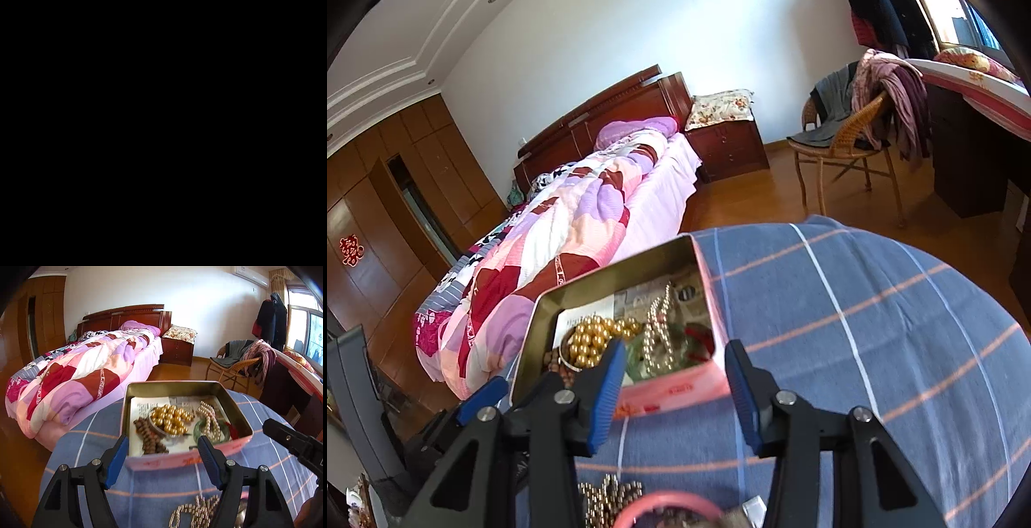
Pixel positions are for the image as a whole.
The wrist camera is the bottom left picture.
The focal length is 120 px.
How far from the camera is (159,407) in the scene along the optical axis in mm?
214

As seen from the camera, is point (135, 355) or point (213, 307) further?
point (213, 307)

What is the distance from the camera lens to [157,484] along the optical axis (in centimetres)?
14.2

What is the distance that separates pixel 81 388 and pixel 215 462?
0.494 m

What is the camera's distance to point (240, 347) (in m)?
1.080

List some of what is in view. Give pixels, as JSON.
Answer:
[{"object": "pearl strand", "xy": [210, 421]}]

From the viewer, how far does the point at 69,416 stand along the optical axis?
14.67 inches

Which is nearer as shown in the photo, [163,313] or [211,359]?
[211,359]

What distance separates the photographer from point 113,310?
172.8 centimetres

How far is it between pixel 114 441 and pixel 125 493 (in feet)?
0.283

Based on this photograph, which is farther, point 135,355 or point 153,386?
point 135,355

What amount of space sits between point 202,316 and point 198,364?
0.957 m

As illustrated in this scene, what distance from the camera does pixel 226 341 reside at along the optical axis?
1944 mm

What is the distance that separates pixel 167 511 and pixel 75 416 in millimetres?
457

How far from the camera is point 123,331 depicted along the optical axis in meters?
1.514

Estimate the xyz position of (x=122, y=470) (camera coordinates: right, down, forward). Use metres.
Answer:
(-0.057, 0.093, 0.152)

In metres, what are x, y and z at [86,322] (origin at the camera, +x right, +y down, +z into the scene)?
(-1.634, -1.769, 1.833)

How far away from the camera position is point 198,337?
2.020 m
